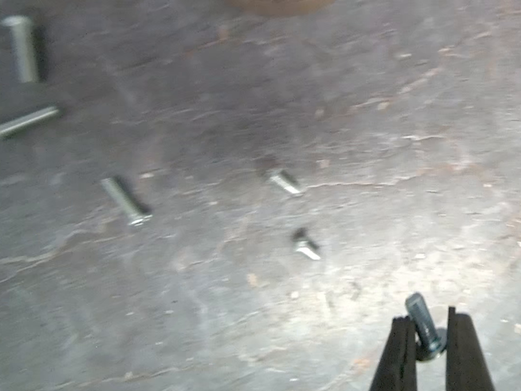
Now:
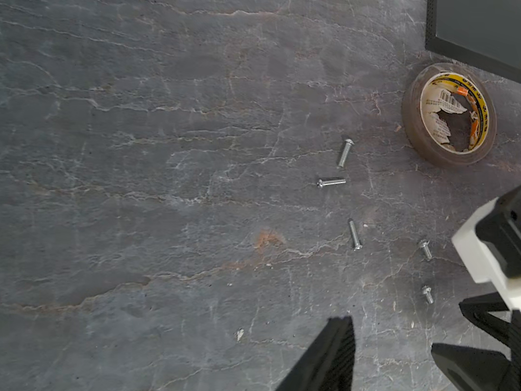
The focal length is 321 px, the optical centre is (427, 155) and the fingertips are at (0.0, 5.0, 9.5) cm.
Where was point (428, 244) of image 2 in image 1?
[282, 172]
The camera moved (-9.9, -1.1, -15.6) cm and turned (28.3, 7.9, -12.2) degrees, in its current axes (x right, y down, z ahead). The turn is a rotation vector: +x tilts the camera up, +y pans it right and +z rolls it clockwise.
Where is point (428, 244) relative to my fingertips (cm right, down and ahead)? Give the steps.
Same point in image 1: (282, 172)
Lens distortion: small
With the camera's turn undone = (282, 172) rotated by (-28.3, -7.9, 12.2) degrees = (178, 311)
Shift in x = 178 - 428 = -250 px
Pixels from centre = 178 - 427 = -249 px
Depth = (focal length * move right - pixels from centre * move ahead) / shift = (321 * (-9.9) - (-249) * (-15.6)) / (-250) = (-3177.9 - 3884.4) / (-250) = -7062.3 / (-250) = 28.2 cm
Right of the camera: about 0.1 cm
Down from the camera: about 7.3 cm
Offset = (right, down, depth) - fingertips = (0.1, 7.3, 28.2) - (0.0, 5.0, 9.5) = (0.1, 2.3, 18.7) cm
Between the fingers? no
